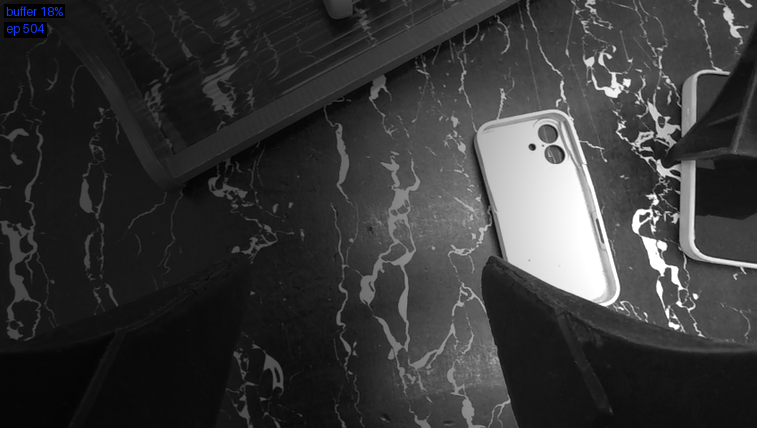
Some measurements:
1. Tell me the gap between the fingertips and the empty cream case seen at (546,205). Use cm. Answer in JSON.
{"value_cm": 20}
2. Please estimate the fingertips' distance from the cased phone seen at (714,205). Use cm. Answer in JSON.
{"value_cm": 29}
